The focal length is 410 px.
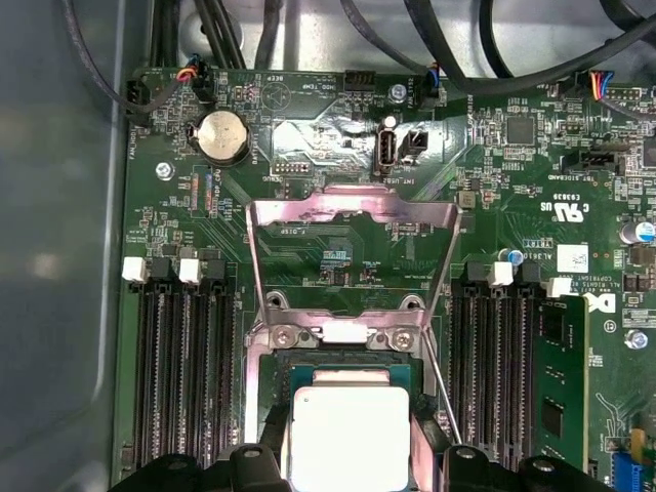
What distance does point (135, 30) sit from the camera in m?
0.172

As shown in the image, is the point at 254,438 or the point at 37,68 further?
the point at 254,438

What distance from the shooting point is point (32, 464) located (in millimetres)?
120

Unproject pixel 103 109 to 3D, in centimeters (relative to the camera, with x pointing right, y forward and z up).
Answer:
(-8.5, 15.2, 5.4)

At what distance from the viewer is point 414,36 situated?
18.4cm

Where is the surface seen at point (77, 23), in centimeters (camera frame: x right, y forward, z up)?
(-7.9, 12.7, 7.2)

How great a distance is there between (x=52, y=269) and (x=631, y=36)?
0.732 feet

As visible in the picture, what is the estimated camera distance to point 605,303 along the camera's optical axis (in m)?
0.167

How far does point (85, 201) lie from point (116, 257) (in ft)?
0.091

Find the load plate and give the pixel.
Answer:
(354, 210)

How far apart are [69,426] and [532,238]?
18.7 centimetres

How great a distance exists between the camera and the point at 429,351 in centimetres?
16.2

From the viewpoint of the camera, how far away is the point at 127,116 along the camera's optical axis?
160 millimetres

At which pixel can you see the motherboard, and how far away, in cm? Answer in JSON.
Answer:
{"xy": [309, 123], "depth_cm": 16.8}

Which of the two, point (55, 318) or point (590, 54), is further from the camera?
point (590, 54)

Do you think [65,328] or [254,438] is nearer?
[65,328]

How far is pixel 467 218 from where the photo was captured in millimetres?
167

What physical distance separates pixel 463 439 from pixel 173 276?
0.428 feet

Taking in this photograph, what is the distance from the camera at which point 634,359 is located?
166 millimetres
